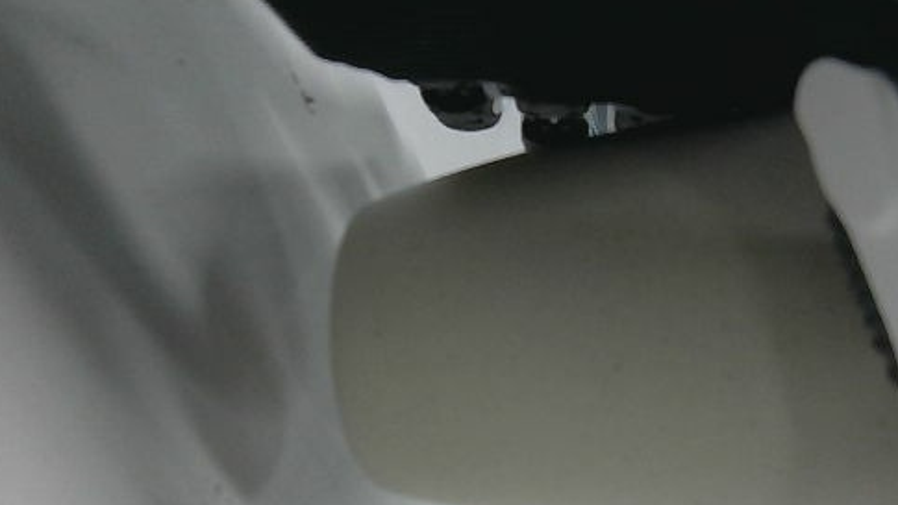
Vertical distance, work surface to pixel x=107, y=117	0.000 m
